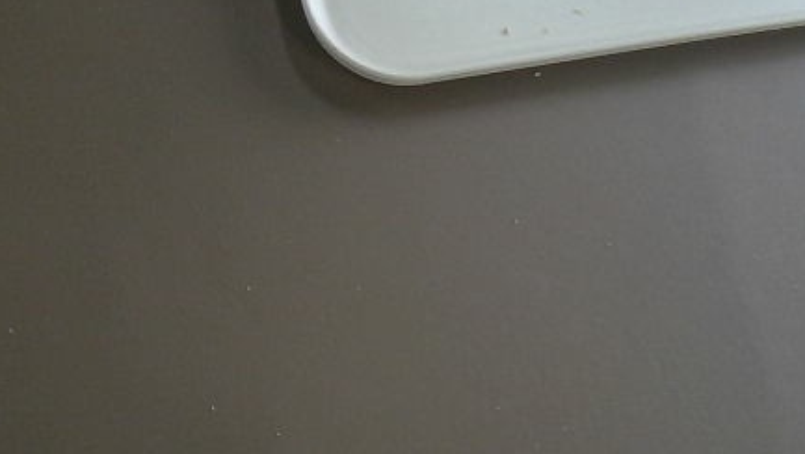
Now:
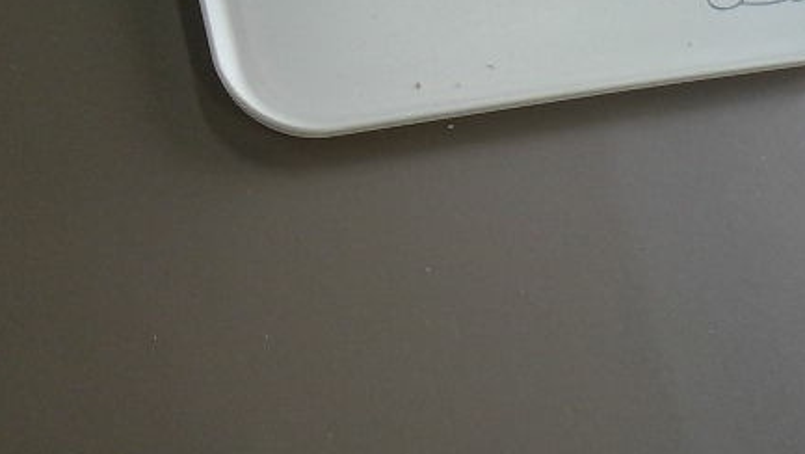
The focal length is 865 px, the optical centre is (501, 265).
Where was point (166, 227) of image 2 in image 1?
[259, 177]
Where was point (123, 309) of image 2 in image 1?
[220, 259]
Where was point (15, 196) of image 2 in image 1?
[109, 143]
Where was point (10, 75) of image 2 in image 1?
[98, 18]
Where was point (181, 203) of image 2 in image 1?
[273, 152]
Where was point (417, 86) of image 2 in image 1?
[504, 32]
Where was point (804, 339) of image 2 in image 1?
out of view
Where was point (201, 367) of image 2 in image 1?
[298, 318]
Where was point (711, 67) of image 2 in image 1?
[800, 15]
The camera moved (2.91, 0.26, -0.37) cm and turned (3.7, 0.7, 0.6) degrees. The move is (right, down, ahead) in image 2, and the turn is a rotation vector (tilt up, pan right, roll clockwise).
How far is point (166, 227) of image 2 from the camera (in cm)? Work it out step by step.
In image 1: (259, 177)
Lens distortion: small
Corrected for the turn = (259, 177) rotated by (-3.7, -0.7, -0.6) degrees = (248, 236)
Disparity in x = 248 − 166 = 82 px
Pixels from centre = 248 − 501 = -253 px
Depth = (focal length × move right − pixels from centre × move ahead) / disparity = (865 × 2.91 − (-253) × (-0.37)) / 82 = (2517.15 − 93.61) / 82 = 2423.54 / 82 = 29.6 cm
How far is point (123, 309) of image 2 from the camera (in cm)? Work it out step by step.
In image 1: (220, 259)
Lens distortion: small
Corrected for the turn = (220, 259) rotated by (-3.7, -0.7, -0.6) degrees = (208, 318)
Disparity in x = 208 − 123 = 85 px
Pixels from centre = 208 − 501 = -293 px
Depth = (focal length × move right − pixels from centre × move ahead) / disparity = (865 × 2.91 − (-293) × (-0.37)) / 85 = (2517.15 − 108.41) / 85 = 2408.74 / 85 = 28.3 cm
